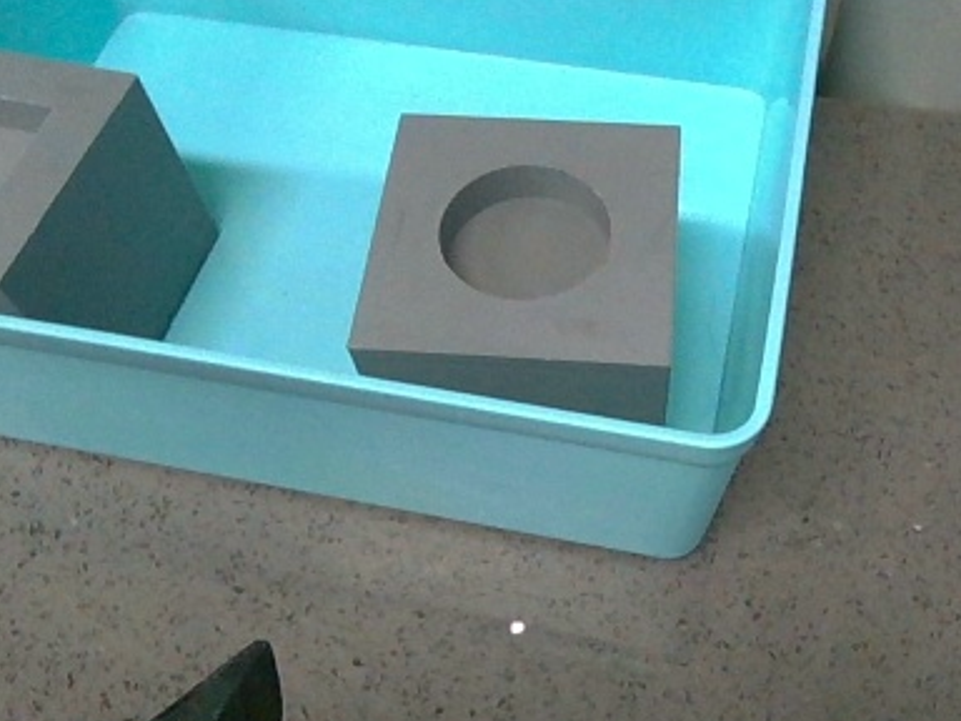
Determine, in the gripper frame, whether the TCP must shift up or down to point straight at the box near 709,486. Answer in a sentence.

Move down.

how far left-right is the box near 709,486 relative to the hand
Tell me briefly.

Should be 0.024 m to the right.

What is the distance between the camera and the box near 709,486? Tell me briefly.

Approximately 0.266 m.

